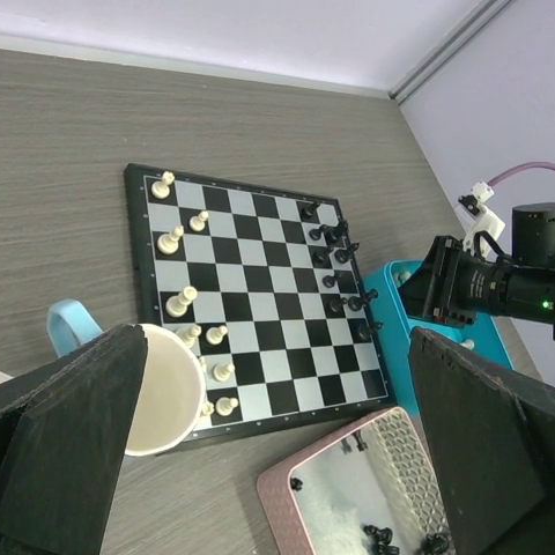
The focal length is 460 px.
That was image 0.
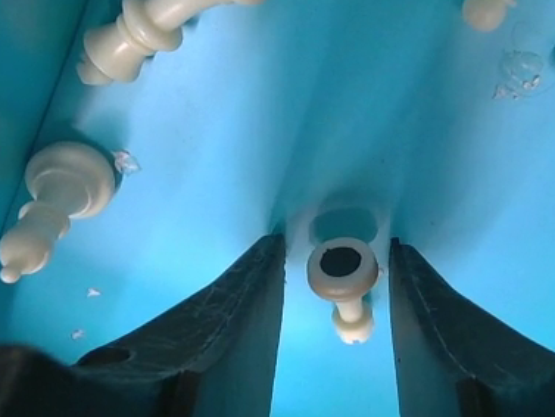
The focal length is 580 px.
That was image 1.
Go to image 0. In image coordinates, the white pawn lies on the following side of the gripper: left.
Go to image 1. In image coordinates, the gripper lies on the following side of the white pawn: right.
